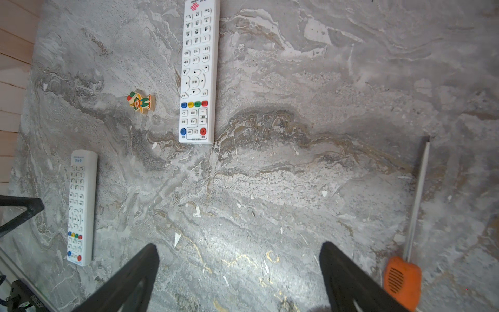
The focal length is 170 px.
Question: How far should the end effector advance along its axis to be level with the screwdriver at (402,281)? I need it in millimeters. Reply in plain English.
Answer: Something like 17mm.

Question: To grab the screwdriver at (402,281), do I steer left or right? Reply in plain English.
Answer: That's right.

